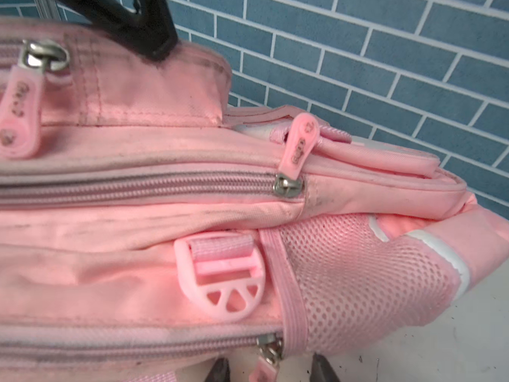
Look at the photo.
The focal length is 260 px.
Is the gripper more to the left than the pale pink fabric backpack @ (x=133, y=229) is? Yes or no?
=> No.
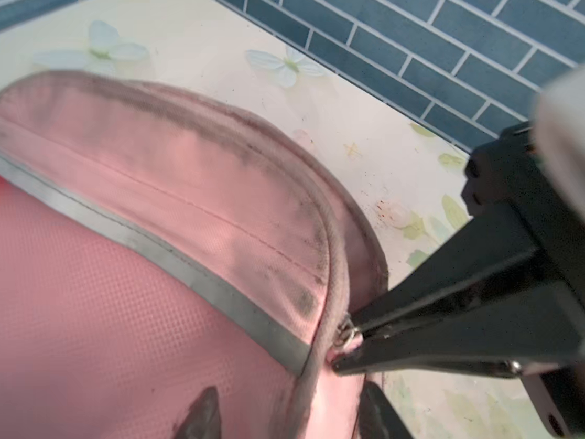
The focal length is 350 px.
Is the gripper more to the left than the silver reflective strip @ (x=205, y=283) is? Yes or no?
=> No.
